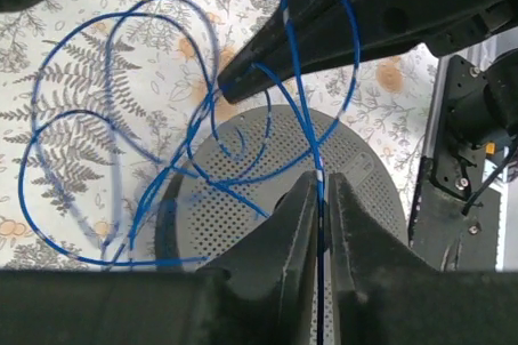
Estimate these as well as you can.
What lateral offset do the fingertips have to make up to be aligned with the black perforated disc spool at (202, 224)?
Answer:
87 mm left
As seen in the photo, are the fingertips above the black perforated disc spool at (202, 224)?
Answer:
Yes
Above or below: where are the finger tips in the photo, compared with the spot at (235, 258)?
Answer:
Above
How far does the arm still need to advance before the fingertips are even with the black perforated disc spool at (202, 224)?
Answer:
Around 80 mm
